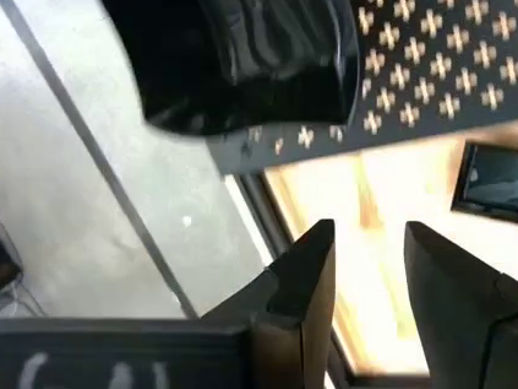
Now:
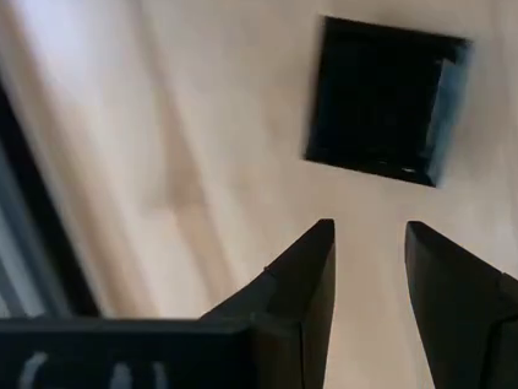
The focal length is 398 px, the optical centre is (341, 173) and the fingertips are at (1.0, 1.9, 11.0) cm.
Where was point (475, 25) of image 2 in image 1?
out of view
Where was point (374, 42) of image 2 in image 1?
[498, 152]
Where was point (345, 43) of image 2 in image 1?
[482, 152]
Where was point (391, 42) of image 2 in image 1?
[509, 156]
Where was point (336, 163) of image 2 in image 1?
[469, 212]
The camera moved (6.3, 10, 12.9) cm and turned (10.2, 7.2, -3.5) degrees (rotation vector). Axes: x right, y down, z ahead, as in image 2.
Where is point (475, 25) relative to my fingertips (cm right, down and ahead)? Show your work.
In image 1: out of view, so can't triangulate
Depth by eye: about 16.9 cm
Right of the camera = (x - centre x) * depth / focal length = (475 - 341) * 16.9 / 398 = 5.7 cm
Down from the camera = (y - centre y) * depth / focal length = (25 - 173) * 16.9 / 398 = -6.3 cm
Offset = (right, down, depth) - fingertips = (5.7, -6.3, 16.9) - (1.0, 1.9, 11.0) = (4.7, -8.2, 5.9) cm
If I closed now, would that point be between the fingertips? no
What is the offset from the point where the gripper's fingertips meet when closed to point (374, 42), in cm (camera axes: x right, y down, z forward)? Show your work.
In image 1: (498, 152)
Lens distortion: small
Corrected for the turn = (498, 152) rotated by (-10.2, -7.2, 3.5) degrees = (442, 230)
Shift in y = 230 - 42 = 188 px
Pixels from centre = 230 - 173 = 57 px
Depth = (focal length * move down - pixels from centre * move ahead) / shift = (398 * 10 - 57 * 12.9) / 188 = (3980 - 735.3) / 188 = 3244.7 / 188 = 17.3 cm
Right of the camera = (x - centre x) * depth / focal length = (374 - 341) * 17.3 / 398 = 1.4 cm
Down from the camera = (y - centre y) * depth / focal length = (42 - 173) * 17.3 / 398 = -5.7 cm
Offset = (right, down, depth) - fingertips = (1.4, -5.7, 17.3) - (1.0, 1.9, 11.0) = (0.4, -7.6, 6.3) cm
If I closed now, would that point be between the fingertips? no
